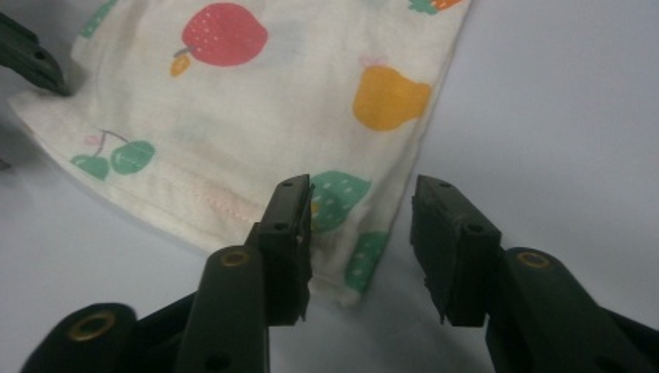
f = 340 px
Q1. What distance separates the point at x=628, y=257 from the point at x=529, y=73, in centimeters? Reply in plain English.
A1. It comes to 7.3 cm.

Q2. What distance separates the point at x=283, y=330 from the point at x=394, y=118, in centimeters? Reply in plain English.
A2. It comes to 8.3 cm.

Q3. What distance separates the point at x=505, y=202 from the point at x=347, y=300, in centimeters? Reply in plain English.
A3. It comes to 6.1 cm.

